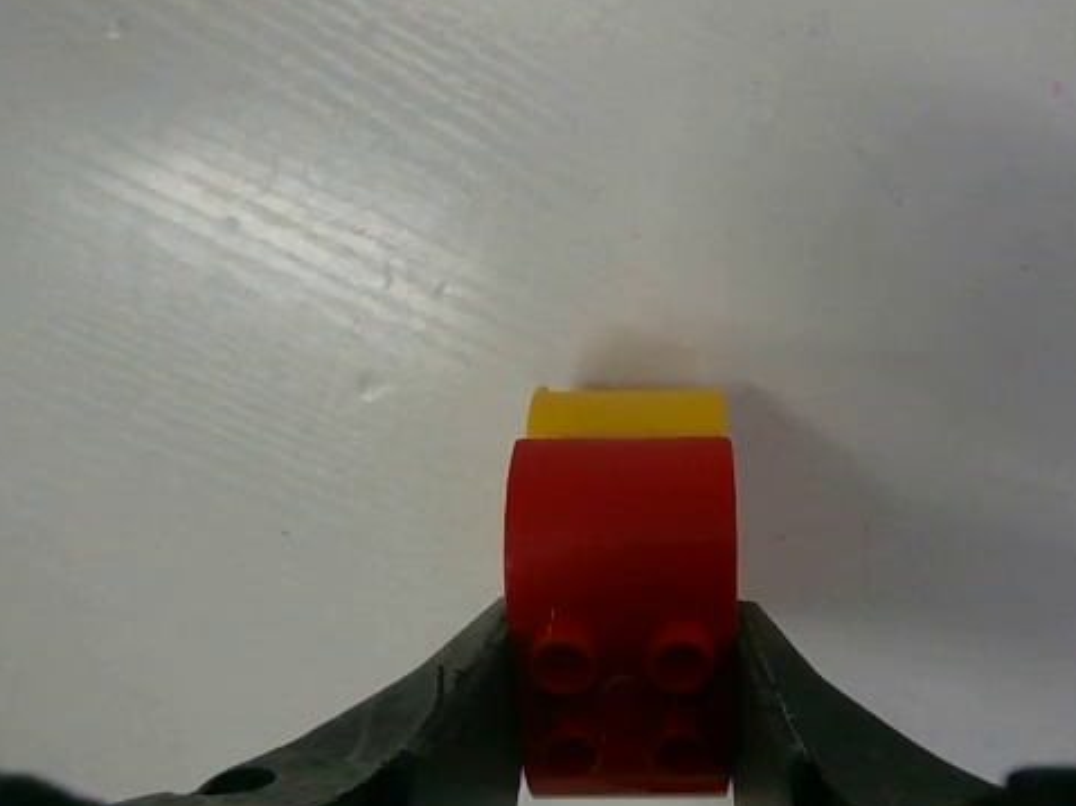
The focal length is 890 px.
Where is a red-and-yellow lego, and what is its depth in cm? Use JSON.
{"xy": [622, 575], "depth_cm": 11.9}
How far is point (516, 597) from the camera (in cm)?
12.2
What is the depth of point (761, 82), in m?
0.14
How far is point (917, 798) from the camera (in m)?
0.07
